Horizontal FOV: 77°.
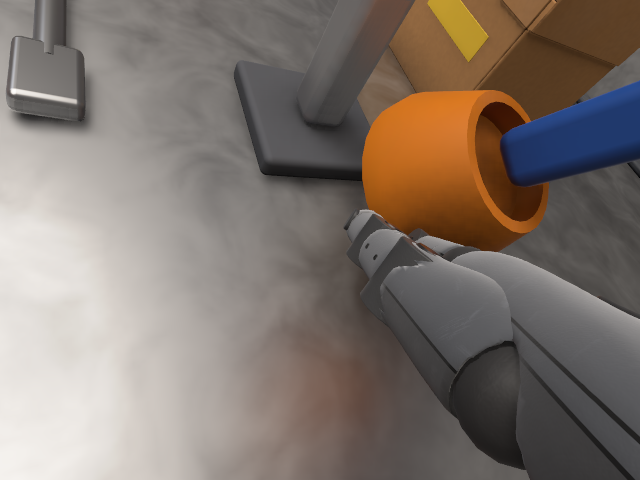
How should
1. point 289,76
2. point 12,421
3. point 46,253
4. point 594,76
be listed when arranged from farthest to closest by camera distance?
point 594,76 > point 289,76 > point 46,253 > point 12,421

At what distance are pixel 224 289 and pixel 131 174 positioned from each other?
9.1 cm

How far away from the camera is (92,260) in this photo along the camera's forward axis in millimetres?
204

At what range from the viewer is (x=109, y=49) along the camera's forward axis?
11.44 inches

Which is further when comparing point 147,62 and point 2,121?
point 147,62

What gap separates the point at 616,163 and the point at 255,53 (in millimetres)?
303

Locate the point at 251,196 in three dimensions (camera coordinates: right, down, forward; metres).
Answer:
(-0.046, -0.029, 0.271)

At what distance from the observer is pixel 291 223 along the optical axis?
0.273 meters

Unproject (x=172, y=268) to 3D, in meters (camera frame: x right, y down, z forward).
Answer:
(-0.080, 0.016, 0.219)

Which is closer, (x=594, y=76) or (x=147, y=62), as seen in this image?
(x=147, y=62)

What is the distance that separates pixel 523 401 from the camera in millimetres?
69

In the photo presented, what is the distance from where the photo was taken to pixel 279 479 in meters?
0.185

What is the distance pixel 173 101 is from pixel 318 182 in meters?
0.119

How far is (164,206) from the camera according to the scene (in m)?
0.238

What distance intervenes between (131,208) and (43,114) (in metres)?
0.076

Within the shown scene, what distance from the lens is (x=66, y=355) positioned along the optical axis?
0.579 ft

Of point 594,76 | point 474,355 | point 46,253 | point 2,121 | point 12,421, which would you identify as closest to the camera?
point 474,355

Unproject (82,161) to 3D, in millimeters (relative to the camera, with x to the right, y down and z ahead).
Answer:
(-137, -45, 232)

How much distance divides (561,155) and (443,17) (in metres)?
0.310

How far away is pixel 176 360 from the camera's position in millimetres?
194

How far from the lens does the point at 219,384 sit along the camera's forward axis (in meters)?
0.197

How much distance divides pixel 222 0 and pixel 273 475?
0.406 m

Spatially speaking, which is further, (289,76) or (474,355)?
(289,76)
